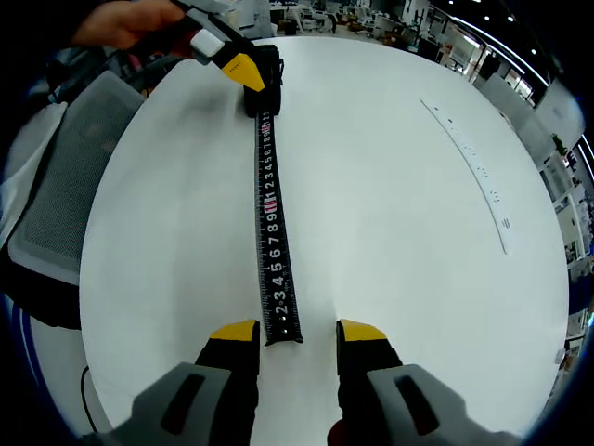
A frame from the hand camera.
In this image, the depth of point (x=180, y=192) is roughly 6.9in.
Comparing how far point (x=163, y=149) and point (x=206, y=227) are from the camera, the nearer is point (x=206, y=227).
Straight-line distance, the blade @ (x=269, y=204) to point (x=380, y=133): 6.6in.
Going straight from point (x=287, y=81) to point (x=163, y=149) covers 8.6in.
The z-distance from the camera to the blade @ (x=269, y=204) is 6.2in.
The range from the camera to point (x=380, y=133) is 8.3in.
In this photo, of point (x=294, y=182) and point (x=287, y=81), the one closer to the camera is point (x=294, y=182).
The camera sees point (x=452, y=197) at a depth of 7.1in.
